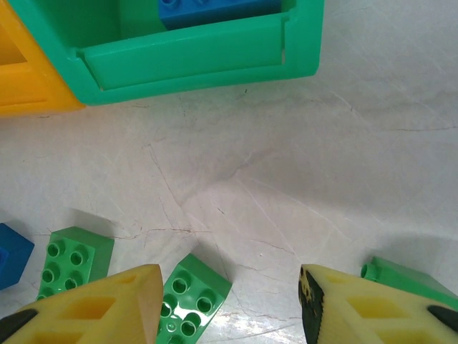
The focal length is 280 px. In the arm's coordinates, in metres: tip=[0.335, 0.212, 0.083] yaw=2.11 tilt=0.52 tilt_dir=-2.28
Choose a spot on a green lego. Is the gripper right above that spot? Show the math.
Green lego: pixel (79, 254)
Where the gripper would land: (251, 238)
Offset right in the image ≈ -0.096 m
Offset up in the image ≈ -0.008 m
Image right, in the arm's axes = (cos(yaw), sin(yaw)) = (cos(2.11), sin(2.11)) = (-0.513, 0.858)
Image up, in the arm's axes = (-sin(yaw), cos(yaw)) = (-0.858, -0.513)
Move = offset right × image right + offset up × image up = -0.096 × (-0.513, 0.858) + (-0.008) × (-0.858, -0.513) = (0.056, -0.078) m
New position = tip + move = (0.335, 0.212) + (0.056, -0.078) = (0.391, 0.134) m
Distance to move = √(0.056² + (-0.078)²) = 0.096 m
Lined up (within 0.02 m)? 0.096 ≥ 0.02, so no
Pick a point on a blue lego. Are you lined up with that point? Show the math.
Blue lego: pixel (16, 249)
Where the gripper would land: (251, 238)
Offset right in the image ≈ -0.151 m
Offset up in the image ≈ -0.010 m
Image right, in the arm's axes = (cos(yaw), sin(yaw)) = (cos(2.11), sin(2.11)) = (-0.513, 0.858)
Image up, in the arm's axes = (-sin(yaw), cos(yaw)) = (-0.858, -0.513)
Move = offset right × image right + offset up × image up = -0.151 × (-0.513, 0.858) + (-0.010) × (-0.858, -0.513) = (0.086, -0.124) m
New position = tip + move = (0.335, 0.212) + (0.086, -0.124) = (0.421, 0.088) m
Distance to move = √(0.086² + (-0.124)²) = 0.151 m
Lined up (within 0.02 m)? 0.151 ≥ 0.02, so no
